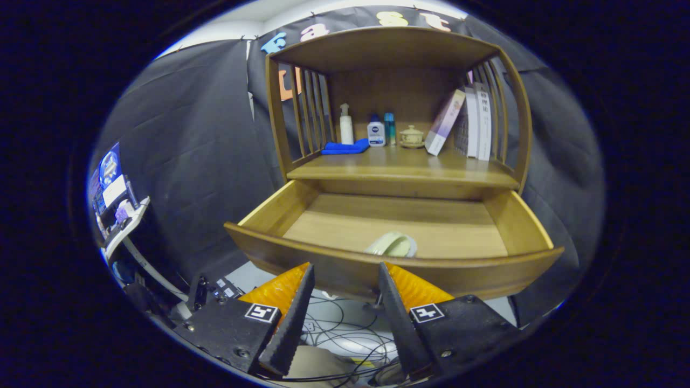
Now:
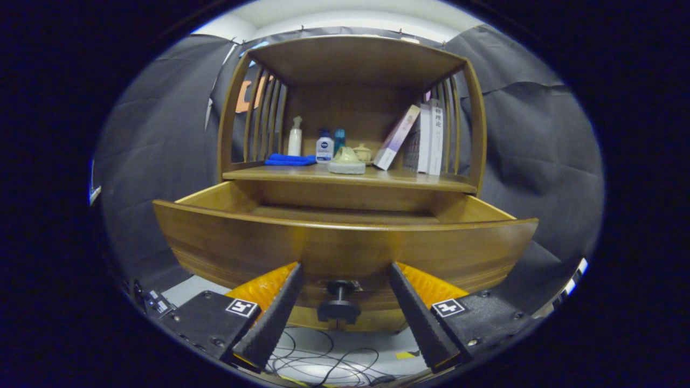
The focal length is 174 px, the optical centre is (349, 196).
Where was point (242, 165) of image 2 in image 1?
[301, 161]
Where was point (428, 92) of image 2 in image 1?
[470, 72]
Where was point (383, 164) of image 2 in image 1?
[433, 149]
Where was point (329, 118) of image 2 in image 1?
[375, 100]
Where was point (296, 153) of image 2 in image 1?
[349, 139]
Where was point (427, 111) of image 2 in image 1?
[472, 95]
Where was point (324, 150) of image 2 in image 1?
[375, 134]
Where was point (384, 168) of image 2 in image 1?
[434, 154]
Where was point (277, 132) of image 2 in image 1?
[327, 119]
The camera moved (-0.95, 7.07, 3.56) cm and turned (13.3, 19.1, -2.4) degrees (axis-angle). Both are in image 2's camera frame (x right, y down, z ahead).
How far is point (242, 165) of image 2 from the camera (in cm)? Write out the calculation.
In image 1: (301, 161)
Lens distortion: too large to triangulate
Depth ≈ 35.9 cm
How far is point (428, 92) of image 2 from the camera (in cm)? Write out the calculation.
In image 1: (470, 72)
Lens distortion: too large to triangulate
Depth ≈ 48.6 cm
